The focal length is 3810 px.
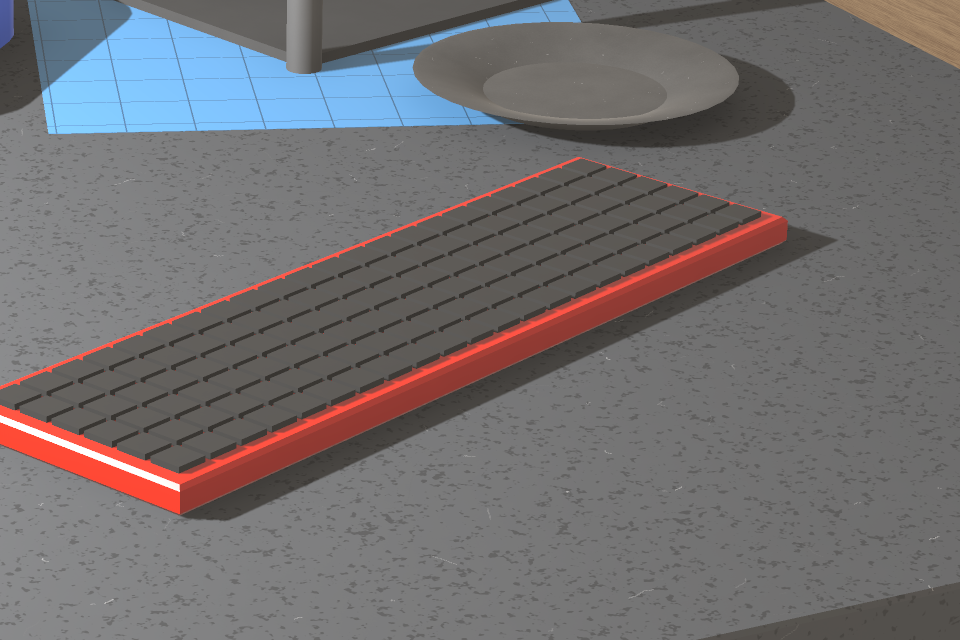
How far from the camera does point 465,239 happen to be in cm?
181.2

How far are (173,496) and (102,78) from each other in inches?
22.18

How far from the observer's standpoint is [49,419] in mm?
1604

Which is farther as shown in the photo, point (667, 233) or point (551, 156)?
point (551, 156)

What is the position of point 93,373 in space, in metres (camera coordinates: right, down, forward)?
(-0.167, 0.023, 1.647)

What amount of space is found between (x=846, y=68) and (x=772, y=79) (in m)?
0.049

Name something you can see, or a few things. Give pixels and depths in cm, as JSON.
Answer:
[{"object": "plate", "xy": [575, 74], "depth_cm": 208.9}]

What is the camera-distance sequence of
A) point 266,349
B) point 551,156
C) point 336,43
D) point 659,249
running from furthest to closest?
point 336,43, point 551,156, point 659,249, point 266,349

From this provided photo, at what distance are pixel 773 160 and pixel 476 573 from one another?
52.6 cm

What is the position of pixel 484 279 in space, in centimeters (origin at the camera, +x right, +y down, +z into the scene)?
(0.2, -1.9, 176.4)

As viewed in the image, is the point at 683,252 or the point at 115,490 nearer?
the point at 115,490

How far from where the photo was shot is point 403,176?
6.366ft

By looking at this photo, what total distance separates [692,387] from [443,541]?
0.656 feet

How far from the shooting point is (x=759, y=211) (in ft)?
6.102

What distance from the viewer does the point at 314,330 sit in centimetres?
170.3

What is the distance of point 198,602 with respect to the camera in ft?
4.860

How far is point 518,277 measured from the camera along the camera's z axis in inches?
69.74

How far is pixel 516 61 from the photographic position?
6.894 ft
